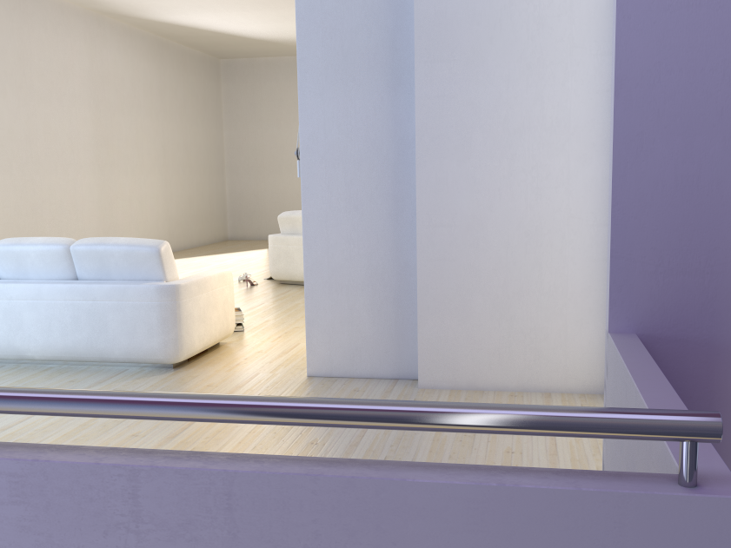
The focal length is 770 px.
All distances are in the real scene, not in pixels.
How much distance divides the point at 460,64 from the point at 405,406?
3353 mm

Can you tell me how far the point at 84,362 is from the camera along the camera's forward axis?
522 cm

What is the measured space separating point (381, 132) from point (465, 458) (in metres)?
2.05

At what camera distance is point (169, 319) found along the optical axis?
4.95 meters

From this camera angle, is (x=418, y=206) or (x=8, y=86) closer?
(x=418, y=206)

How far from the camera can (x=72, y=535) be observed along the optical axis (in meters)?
1.27

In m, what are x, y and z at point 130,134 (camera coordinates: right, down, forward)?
(-3.59, -2.14, 11.99)

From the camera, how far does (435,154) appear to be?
14.0 ft

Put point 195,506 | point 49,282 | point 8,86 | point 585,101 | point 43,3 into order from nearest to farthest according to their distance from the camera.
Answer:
point 195,506 → point 585,101 → point 49,282 → point 8,86 → point 43,3

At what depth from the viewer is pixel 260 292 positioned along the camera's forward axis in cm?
844

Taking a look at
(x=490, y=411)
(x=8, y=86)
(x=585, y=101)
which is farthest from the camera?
(x=8, y=86)

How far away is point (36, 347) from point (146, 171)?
773 centimetres

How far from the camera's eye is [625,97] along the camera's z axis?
2.07 meters

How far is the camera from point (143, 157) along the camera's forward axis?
12.4 meters

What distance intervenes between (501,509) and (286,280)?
26.1 feet

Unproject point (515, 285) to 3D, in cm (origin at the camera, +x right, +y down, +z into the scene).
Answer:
(83, 6, 427)

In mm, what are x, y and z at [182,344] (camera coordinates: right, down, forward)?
(-1175, 454, 5004)

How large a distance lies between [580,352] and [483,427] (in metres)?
3.30

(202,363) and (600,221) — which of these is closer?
(600,221)

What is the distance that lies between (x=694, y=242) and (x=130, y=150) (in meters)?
11.0

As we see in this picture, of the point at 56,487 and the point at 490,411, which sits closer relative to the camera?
the point at 490,411

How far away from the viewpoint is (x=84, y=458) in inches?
49.7

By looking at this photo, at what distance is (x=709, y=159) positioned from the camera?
2044 millimetres
